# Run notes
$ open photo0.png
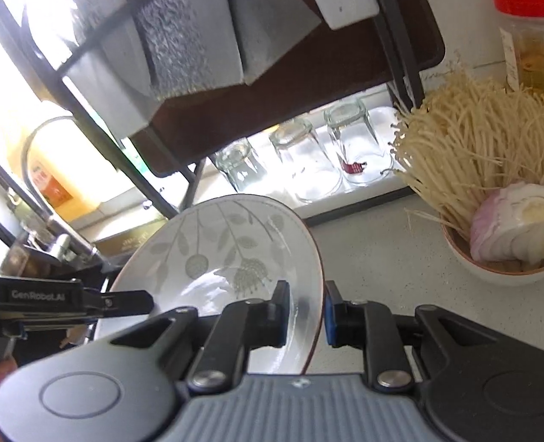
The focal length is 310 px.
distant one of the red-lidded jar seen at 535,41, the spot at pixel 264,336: the red-lidded jar seen at 535,41
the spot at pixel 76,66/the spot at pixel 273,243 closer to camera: the spot at pixel 273,243
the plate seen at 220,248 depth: 209 mm
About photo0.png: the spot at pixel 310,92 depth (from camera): 312 mm
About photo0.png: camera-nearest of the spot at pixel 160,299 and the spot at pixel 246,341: the spot at pixel 246,341
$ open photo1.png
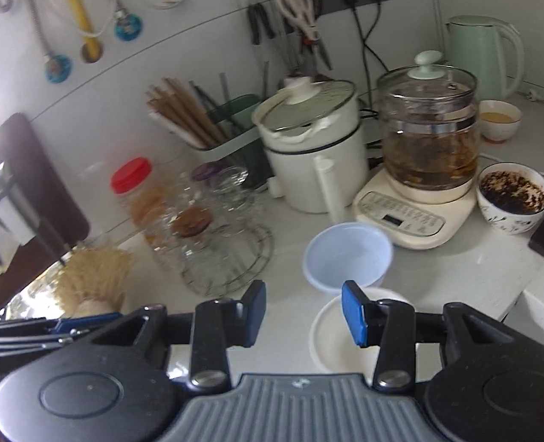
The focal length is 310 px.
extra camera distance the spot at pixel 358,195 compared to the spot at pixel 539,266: 181 mm
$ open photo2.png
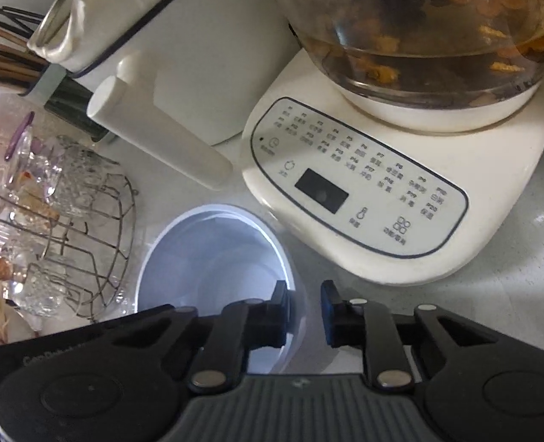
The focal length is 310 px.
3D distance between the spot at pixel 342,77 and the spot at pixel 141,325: 137 mm
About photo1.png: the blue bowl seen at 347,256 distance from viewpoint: 443 mm
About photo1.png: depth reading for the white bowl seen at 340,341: 349 mm
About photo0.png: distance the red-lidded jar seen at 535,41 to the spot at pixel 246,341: 391 mm
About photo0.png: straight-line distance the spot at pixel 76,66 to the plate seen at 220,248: 214 mm
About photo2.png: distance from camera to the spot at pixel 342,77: 139 mm
